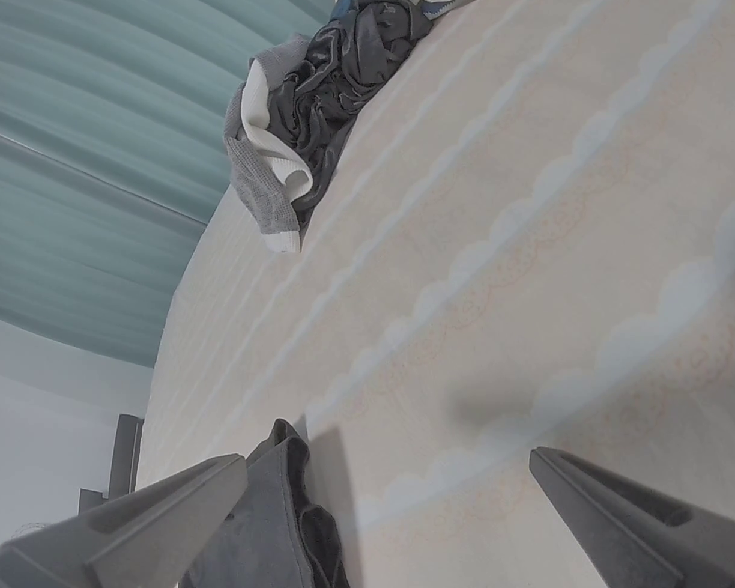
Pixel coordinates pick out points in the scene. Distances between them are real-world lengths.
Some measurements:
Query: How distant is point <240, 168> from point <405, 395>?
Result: Estimated: 283 mm.
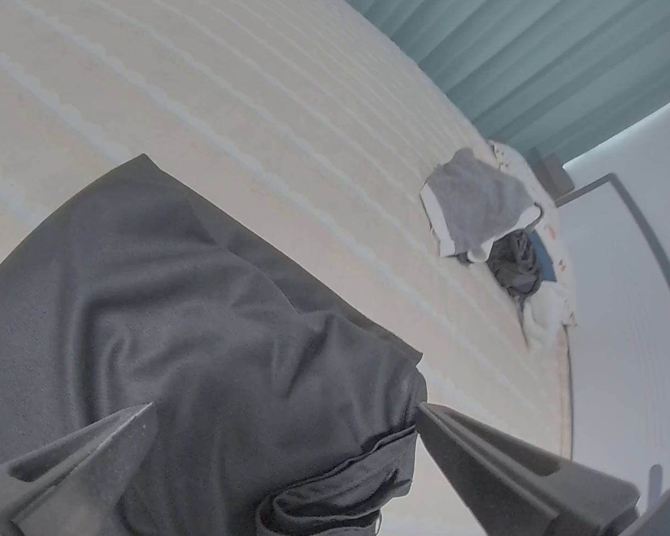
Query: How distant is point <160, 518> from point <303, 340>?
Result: Estimated: 140 mm.
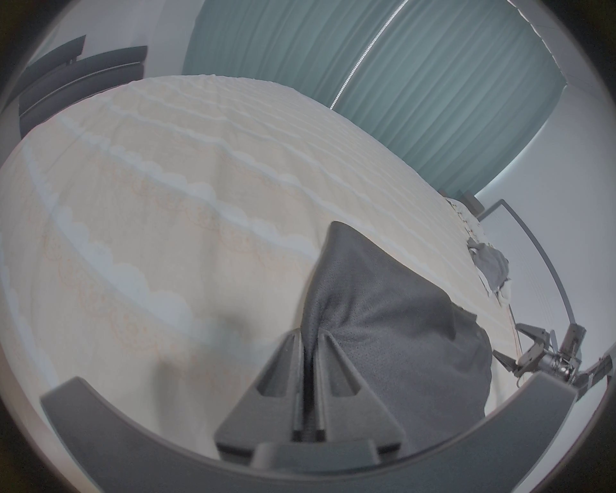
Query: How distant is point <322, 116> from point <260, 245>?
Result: Estimated: 677 mm.
